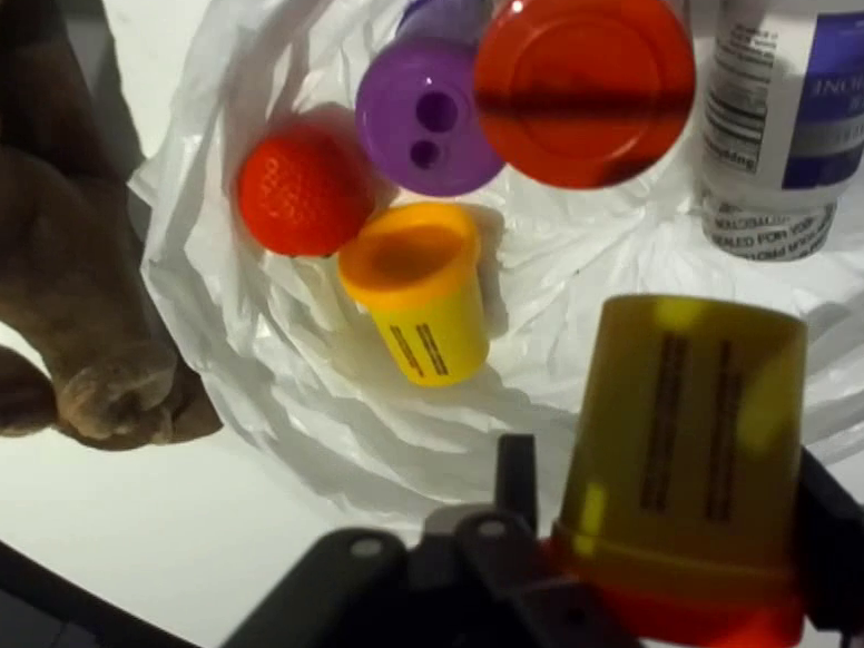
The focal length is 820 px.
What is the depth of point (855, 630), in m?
0.124
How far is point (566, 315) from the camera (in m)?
0.323
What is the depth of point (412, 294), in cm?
26.8
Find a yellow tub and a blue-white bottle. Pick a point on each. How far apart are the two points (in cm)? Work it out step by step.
Yellow tub: pixel (686, 412), depth ≈ 13.9 cm
Blue-white bottle: pixel (802, 99), depth ≈ 21.6 cm
Difference across the image ≈ 9.2 cm
Depth difference = 21.6 - 13.9 = 7.7 cm
Distance = √(difference across the image² + depth difference²) = √(9.2² + 7.7²) = 12.0 cm
